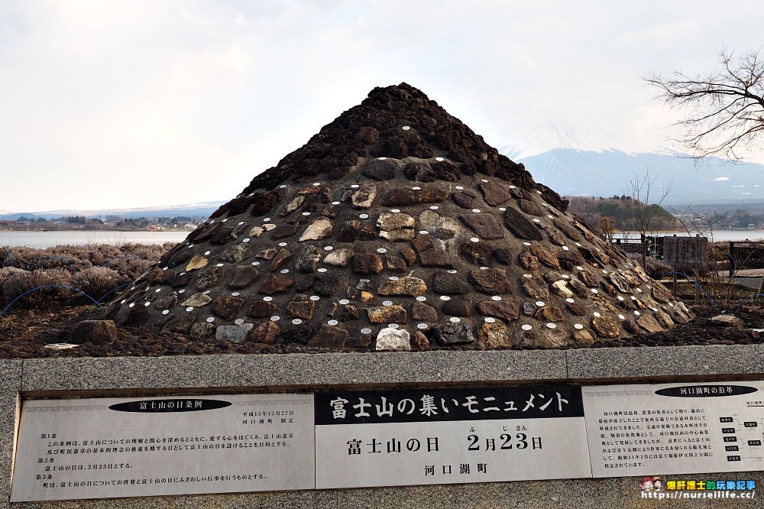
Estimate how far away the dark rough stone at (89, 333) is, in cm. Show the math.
Opposite edges: (69, 335), (117, 335)
Actual size ≈ 31.4 cm
Size in the image = 117 - 69 = 48 px
Focal length ≈ 550 px
Distance = focal length × actual size / size in the image = 550 × 31.4 / 48 = 359.8 cm
